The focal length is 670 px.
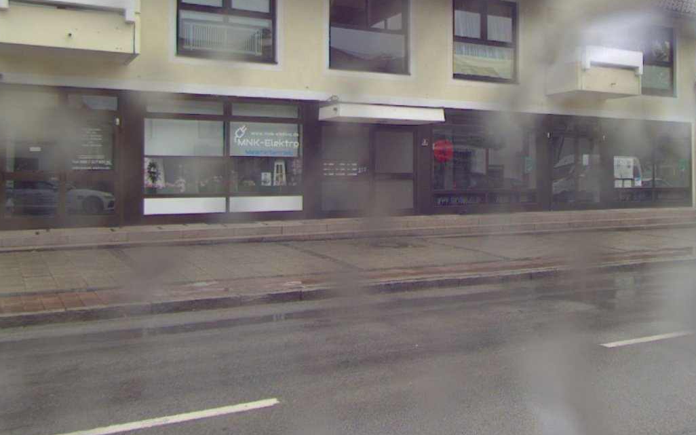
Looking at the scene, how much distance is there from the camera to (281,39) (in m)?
14.8

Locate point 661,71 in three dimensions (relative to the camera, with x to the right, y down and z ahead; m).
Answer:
(10.06, -4.48, 20.73)

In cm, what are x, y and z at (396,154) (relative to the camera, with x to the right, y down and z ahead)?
(126, -158, 1715)

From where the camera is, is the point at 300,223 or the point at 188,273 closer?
the point at 188,273

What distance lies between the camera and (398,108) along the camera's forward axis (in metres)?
15.0

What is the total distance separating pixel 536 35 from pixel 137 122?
36.2ft

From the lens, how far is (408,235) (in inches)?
554

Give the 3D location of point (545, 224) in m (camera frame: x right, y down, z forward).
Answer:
(4.82, 0.16, 16.18)

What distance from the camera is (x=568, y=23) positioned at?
743 inches

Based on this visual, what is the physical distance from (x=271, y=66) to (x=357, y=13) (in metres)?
5.47

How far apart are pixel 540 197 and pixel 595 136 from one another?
279 cm

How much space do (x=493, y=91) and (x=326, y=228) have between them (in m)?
6.66

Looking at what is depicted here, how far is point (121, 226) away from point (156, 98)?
2694 mm

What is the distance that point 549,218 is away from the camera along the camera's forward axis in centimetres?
1666

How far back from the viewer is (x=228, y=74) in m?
14.3

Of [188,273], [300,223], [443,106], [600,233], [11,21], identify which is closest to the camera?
[188,273]

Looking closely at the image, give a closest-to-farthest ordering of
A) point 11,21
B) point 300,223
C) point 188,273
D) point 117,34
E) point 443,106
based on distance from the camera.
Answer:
point 188,273 → point 11,21 → point 117,34 → point 300,223 → point 443,106

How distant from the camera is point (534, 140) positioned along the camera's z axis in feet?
60.4

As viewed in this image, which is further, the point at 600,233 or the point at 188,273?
the point at 600,233

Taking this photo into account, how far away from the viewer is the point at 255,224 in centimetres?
1353

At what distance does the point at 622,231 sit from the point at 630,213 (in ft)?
9.05

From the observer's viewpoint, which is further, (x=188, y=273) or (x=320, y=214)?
(x=320, y=214)

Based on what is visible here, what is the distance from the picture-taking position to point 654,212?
18443mm
